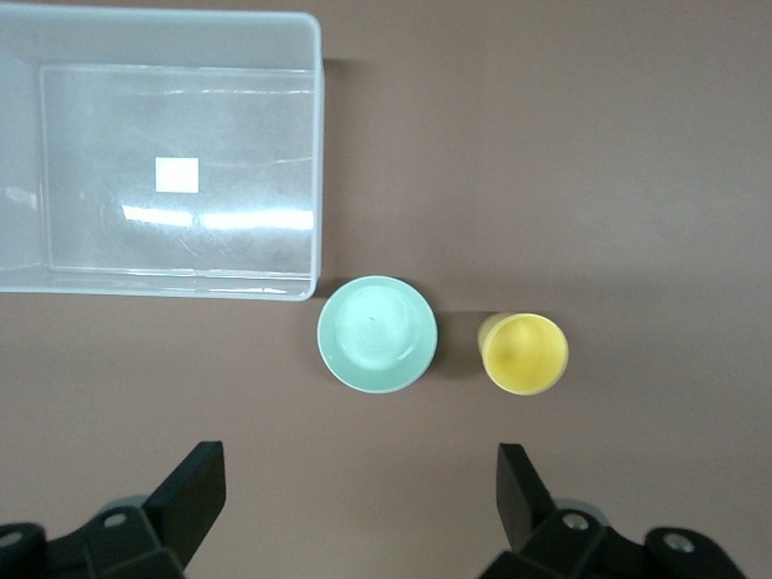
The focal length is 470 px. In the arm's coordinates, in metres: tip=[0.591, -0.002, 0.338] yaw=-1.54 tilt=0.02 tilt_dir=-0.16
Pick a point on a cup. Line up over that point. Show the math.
Cup: pixel (524, 346)
Spot straight below the gripper: (379, 331)
Gap right in the picture ≈ 0.153 m
Gap up in the picture ≈ -0.018 m
Picture right, in the arm's axes = (cos(yaw), sin(yaw)) = (cos(-1.54), sin(-1.54)) = (0.031, -1.000)
Picture up, in the arm's axes = (-sin(yaw), cos(yaw)) = (1.000, 0.031)
Move = gap right × picture right + gap up × picture up = 0.153 × (0.031, -1.000) + (-0.018) × (1.000, 0.031) = (-0.013, -0.154) m
Goal = tip + move = (0.591, -0.002) + (-0.013, -0.154) = (0.578, -0.156) m
Distance to move = √((-0.013)² + (-0.154)²) = 0.155 m
Lined up before moving (within 0.02 m)? 0.155 ≥ 0.02, so no
